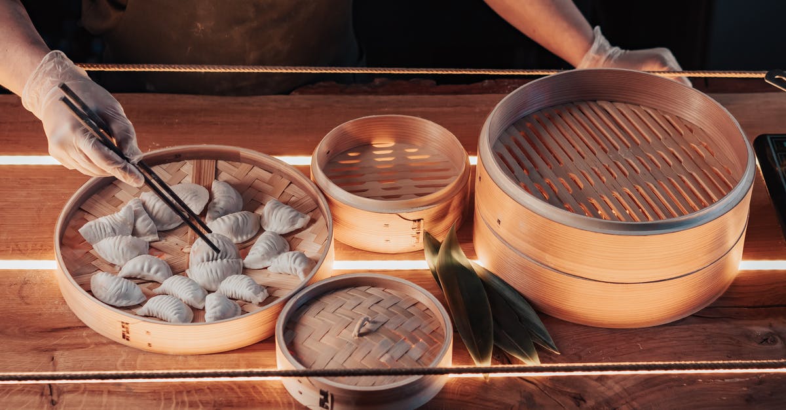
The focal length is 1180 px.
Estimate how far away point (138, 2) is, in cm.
161.9
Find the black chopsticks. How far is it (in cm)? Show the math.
Location: (140, 165)
Opposite edges: (59, 88), (219, 250)
Span in pixels = sqrt((219 - 59)^2 + (250 - 88)^2) = 228 px
Physical span ≈ 23.7 cm
Depth = focal length * physical span / span in pixels = 1180 * 23.7 / 228 = 122.7 cm
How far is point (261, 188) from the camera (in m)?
1.321
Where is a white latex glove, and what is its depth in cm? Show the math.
Location: (71, 129)
Opposite edges: (38, 67), (133, 186)
Span in pixels = sqrt((133 - 38)^2 + (186 - 67)^2) = 152 px
Physical span ≈ 16.6 cm
Depth = focal length * physical span / span in pixels = 1180 * 16.6 / 152 = 128.9 cm
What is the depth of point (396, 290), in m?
1.202
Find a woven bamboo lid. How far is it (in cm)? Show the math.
Location: (364, 328)
Opposite edges: (276, 328), (452, 330)
Span in pixels = sqrt((452 - 276)^2 + (330 - 328)^2) = 176 px
Physical span ≈ 17.2 cm
Depth = focal length * physical span / span in pixels = 1180 * 17.2 / 176 = 115.3 cm
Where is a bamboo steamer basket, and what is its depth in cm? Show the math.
Location: (613, 196)
Opposite edges: (479, 170), (745, 222)
Span in pixels = sqrt((745 - 479)^2 + (222 - 170)^2) = 271 px
Physical span ≈ 28.2 cm
Depth = focal length * physical span / span in pixels = 1180 * 28.2 / 271 = 122.8 cm
